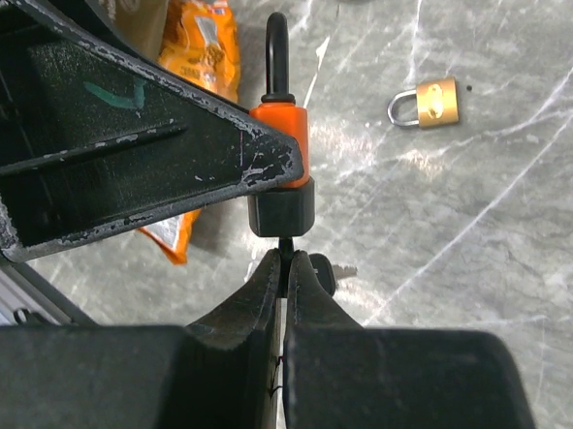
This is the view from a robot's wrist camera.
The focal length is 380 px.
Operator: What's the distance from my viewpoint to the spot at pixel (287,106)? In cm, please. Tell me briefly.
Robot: Estimated at 11.7 cm.
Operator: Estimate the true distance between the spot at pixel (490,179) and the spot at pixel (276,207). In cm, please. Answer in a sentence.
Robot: It comes to 23.9 cm.
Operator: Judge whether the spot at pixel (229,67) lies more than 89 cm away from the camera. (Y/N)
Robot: N
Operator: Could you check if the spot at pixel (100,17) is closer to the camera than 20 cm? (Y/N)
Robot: Y
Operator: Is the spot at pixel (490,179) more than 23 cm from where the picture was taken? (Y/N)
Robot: Y
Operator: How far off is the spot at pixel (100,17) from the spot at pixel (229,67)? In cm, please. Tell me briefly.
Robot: approx 23.9 cm
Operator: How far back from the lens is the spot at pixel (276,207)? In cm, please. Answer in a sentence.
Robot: The camera is 12.4 cm from the spot at pixel (276,207).
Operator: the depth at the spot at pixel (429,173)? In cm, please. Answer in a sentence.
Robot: I'd say 31.8 cm.
